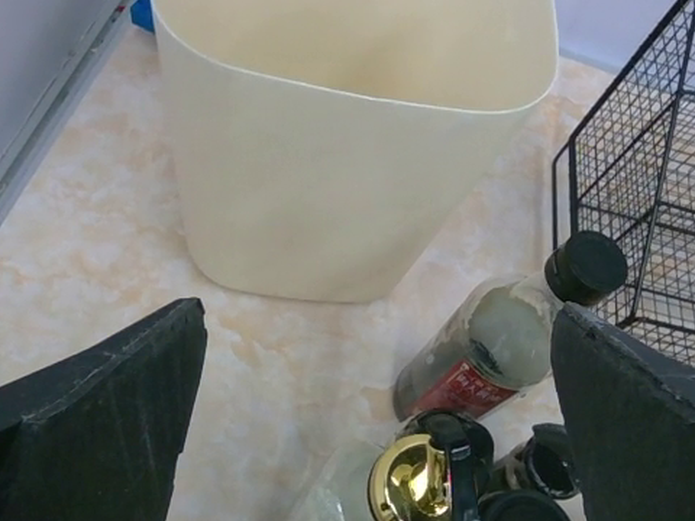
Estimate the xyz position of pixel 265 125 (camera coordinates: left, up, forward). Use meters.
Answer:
(0.038, 0.064, 0.295)

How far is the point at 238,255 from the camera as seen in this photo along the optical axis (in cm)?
43.9

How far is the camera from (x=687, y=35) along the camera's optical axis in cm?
47.3

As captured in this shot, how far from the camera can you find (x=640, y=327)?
561 millimetres

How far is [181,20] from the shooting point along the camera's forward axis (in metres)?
0.35

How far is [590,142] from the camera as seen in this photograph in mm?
585

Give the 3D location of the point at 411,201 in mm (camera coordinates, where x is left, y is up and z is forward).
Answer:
(-37, 34, 357)

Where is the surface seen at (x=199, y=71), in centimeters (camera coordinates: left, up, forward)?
(6.5, 8.3, 27.4)

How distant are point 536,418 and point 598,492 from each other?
412 mm

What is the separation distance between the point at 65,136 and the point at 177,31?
0.798 ft

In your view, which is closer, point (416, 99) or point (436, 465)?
point (436, 465)

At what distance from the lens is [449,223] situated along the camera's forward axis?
0.58 m

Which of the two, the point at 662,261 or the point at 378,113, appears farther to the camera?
the point at 662,261

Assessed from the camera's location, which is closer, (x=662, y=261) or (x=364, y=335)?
(x=364, y=335)

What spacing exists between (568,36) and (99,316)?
60.6cm

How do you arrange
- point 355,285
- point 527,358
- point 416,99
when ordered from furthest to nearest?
point 416,99
point 355,285
point 527,358

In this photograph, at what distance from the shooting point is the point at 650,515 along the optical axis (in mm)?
94

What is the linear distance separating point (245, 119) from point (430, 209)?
12.9 cm

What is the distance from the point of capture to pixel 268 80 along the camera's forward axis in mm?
266

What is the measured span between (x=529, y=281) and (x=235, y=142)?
16.3cm

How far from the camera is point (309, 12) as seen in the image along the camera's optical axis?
1.544 feet

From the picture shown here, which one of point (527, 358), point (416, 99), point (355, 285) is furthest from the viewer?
point (416, 99)

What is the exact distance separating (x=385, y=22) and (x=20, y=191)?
321 mm
